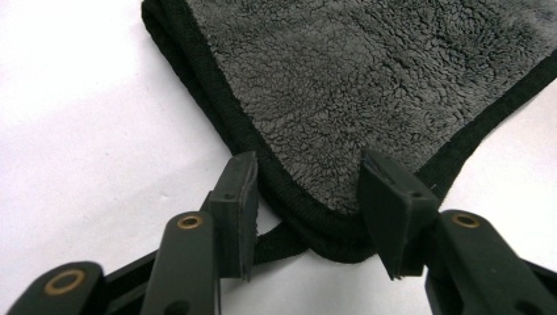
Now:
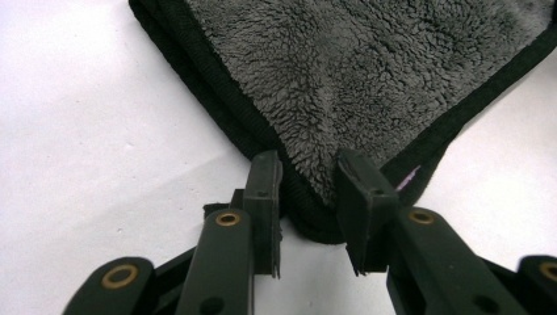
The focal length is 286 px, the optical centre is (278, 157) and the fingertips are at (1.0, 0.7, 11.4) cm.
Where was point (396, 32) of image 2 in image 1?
[409, 48]
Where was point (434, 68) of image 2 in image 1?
[449, 84]
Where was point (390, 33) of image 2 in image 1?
[404, 49]
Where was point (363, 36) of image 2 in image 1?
[376, 53]
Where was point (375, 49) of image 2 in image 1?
[388, 66]
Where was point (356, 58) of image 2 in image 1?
[371, 75]
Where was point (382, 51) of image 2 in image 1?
[396, 68]
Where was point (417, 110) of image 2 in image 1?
[435, 125]
